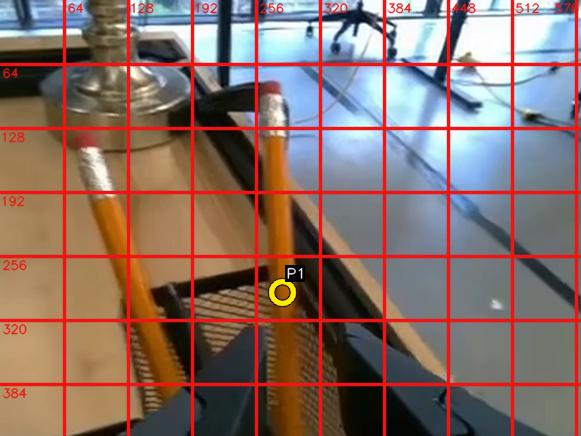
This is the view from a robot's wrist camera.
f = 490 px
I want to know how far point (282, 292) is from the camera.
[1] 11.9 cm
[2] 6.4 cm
[1] 11.9 cm
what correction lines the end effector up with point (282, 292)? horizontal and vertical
0.6 cm left, then 0.7 cm up
